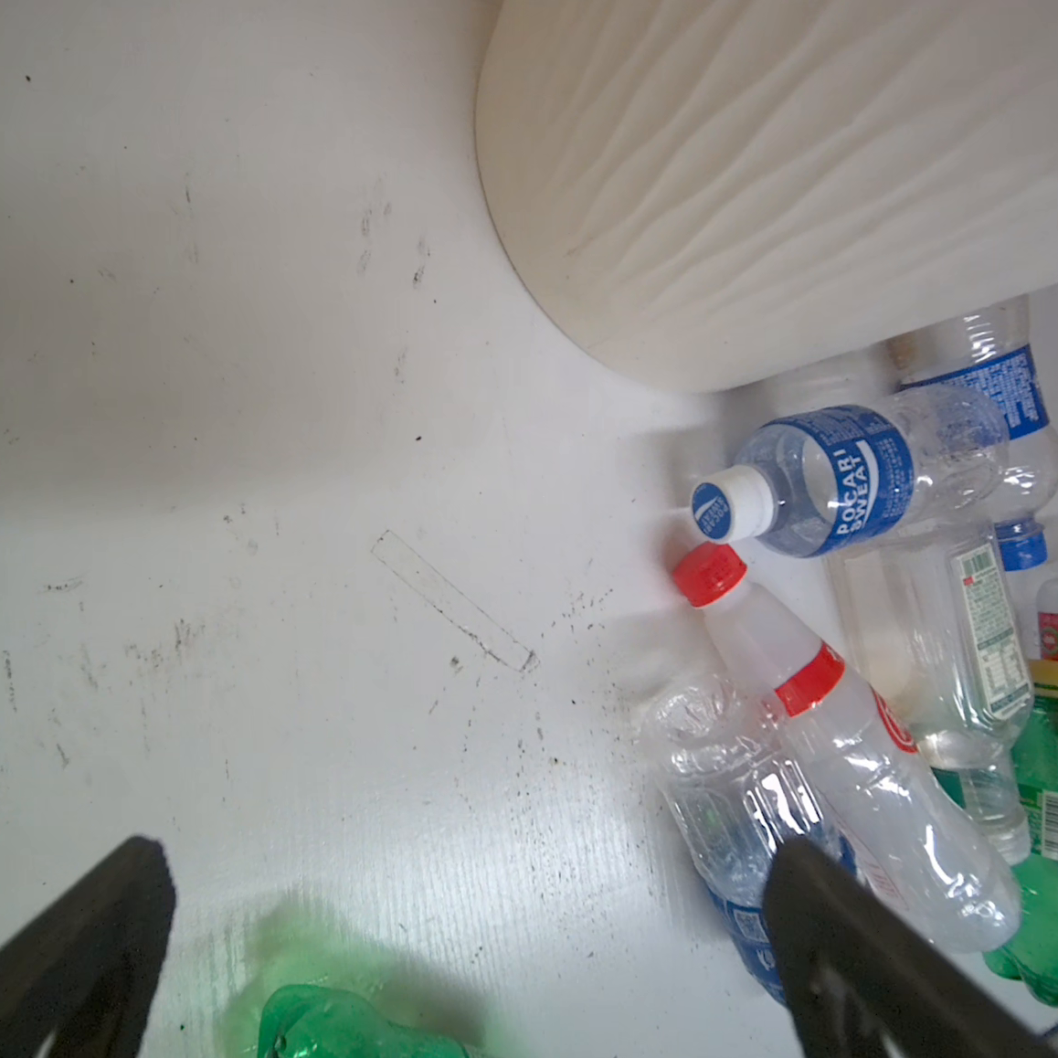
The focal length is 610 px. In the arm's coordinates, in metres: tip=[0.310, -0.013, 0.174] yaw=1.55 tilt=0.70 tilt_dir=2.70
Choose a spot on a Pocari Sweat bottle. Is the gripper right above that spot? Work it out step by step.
Pocari Sweat bottle: at (975, 349)
Going straight down, the gripper lands at: (337, 724)
Gap right in the picture: about 0.313 m
Gap up in the picture: about 0.169 m
Picture right, in the arm's axes = (cos(yaw), sin(yaw)) = (cos(1.55), sin(1.55)) = (0.021, 1.000)
Picture up, in the arm's axes = (-sin(yaw), cos(yaw)) = (-1.000, 0.021)
Move = gap right * picture right + gap up * picture up = 0.313 * (0.021, 1.000) + 0.169 * (-1.000, 0.021) = (-0.162, 0.317) m
Target = tip + move = (0.310, -0.013) + (-0.162, 0.317) = (0.148, 0.304) m
Distance to move = sqrt((-0.162)^2 + 0.317^2) = 0.356 m
Lined up (within 0.02 m)? 0.356 >= 0.02, so no
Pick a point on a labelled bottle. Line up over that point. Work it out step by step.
Labelled bottle: at (834, 474)
Going straight down, the gripper lands at: (337, 724)
Gap right in the picture: about 0.197 m
Gap up in the picture: about 0.096 m
Picture right, in the arm's axes = (cos(yaw), sin(yaw)) = (cos(1.55), sin(1.55)) = (0.021, 1.000)
Picture up, in the arm's axes = (-sin(yaw), cos(yaw)) = (-1.000, 0.021)
Move = gap right * picture right + gap up * picture up = 0.197 * (0.021, 1.000) + 0.096 * (-1.000, 0.021) = (-0.092, 0.199) m
Target = tip + move = (0.310, -0.013) + (-0.092, 0.199) = (0.218, 0.186) m
Distance to move = sqrt((-0.092)^2 + 0.199^2) = 0.219 m
Lined up to begin with (within 0.02 m)? 0.219 >= 0.02, so no
